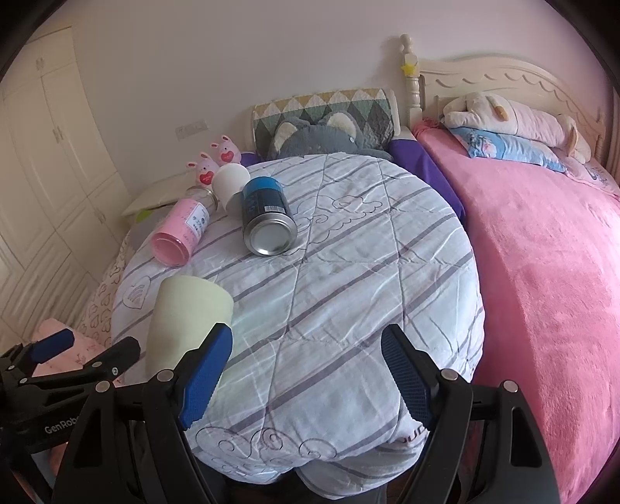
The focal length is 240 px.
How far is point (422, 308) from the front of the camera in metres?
0.201

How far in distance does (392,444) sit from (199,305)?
21.2 centimetres

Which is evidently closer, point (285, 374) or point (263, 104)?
point (285, 374)

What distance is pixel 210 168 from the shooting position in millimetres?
806

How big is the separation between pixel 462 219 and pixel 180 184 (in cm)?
153.5

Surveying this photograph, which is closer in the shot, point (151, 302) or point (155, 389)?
point (155, 389)

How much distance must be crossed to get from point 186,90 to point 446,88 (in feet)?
4.816

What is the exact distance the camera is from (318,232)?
309 mm

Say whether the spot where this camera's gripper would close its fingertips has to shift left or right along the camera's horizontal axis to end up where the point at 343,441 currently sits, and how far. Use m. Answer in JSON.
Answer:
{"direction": "right", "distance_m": 0.027}

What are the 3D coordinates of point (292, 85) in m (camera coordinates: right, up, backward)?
(-0.070, 0.941, -0.995)

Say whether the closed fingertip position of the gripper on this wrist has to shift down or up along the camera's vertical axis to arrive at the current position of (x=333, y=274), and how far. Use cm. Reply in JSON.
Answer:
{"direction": "up", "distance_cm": 2.7}

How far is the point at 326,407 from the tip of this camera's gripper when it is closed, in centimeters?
8.0

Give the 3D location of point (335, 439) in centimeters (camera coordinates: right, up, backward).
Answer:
(2.2, -13.2, -14.6)

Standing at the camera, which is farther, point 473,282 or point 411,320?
point 473,282

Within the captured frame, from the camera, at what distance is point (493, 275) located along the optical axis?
413mm

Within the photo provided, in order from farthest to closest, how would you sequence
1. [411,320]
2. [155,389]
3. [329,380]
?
1. [411,320]
2. [329,380]
3. [155,389]

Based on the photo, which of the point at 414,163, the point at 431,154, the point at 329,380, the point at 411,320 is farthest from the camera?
the point at 431,154

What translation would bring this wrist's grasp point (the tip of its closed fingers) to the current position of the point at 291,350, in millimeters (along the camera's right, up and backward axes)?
(-14, -38, -72)

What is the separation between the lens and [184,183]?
133.0 cm

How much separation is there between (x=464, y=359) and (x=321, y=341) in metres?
0.150

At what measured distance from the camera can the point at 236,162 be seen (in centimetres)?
96.6

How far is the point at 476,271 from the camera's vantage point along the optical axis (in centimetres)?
23.1

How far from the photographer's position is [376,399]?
0.157 meters

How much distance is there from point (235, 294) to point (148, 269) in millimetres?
191

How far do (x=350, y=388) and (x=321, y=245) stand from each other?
0.172 m

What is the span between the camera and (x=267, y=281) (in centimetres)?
26.8

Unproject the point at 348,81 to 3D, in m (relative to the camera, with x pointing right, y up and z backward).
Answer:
(0.218, 0.928, -0.934)
